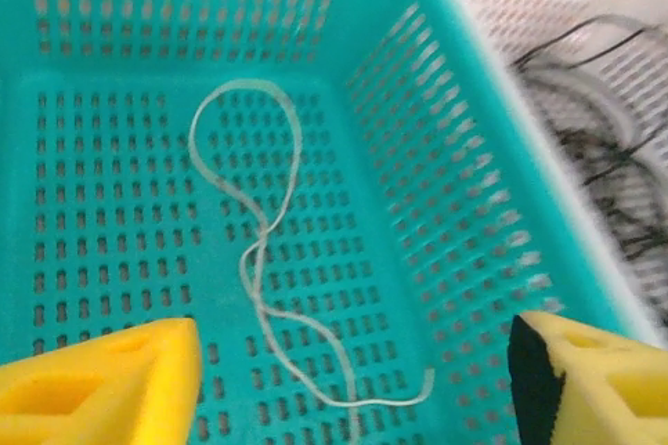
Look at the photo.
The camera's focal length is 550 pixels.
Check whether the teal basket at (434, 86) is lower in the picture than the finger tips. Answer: No.
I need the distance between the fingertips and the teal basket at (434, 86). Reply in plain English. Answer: The gap is 22.0 cm.
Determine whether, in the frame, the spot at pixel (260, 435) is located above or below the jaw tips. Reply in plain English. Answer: In the frame, the spot at pixel (260, 435) is below the jaw tips.
